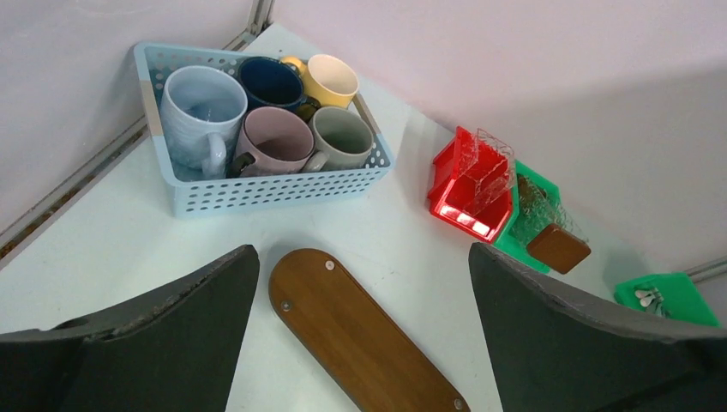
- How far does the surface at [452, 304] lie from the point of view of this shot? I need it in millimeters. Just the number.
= 542
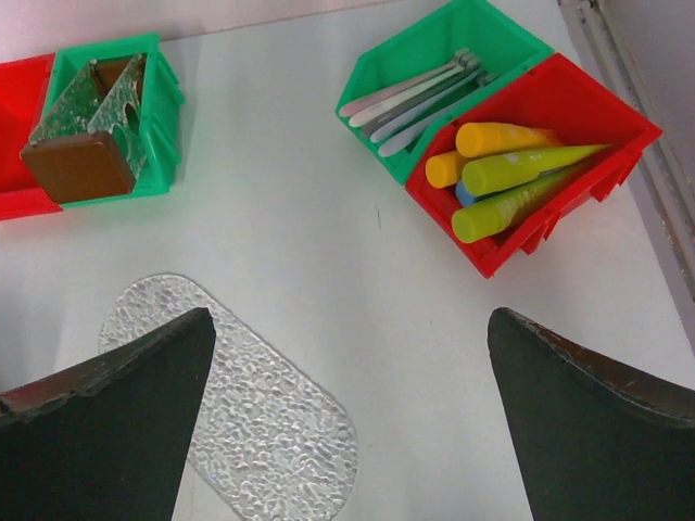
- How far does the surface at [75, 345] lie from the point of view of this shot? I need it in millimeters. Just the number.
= 459
